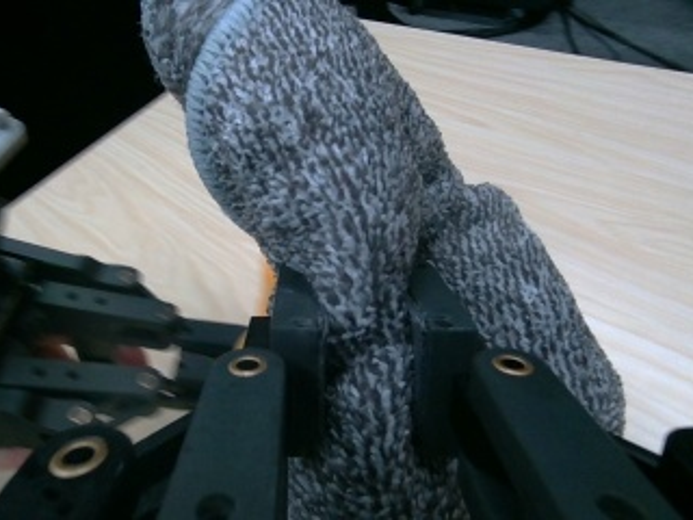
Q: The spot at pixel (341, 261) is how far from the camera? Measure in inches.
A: Depth: 3.2 in.
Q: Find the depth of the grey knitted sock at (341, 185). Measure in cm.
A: It's 7.9 cm away.
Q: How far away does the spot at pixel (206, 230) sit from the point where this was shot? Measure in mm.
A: Roughly 363 mm.
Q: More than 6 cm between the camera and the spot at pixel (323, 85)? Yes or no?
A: Yes
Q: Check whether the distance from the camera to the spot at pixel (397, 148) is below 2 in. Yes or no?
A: No
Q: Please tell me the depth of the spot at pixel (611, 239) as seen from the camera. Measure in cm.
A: Around 29.3 cm.
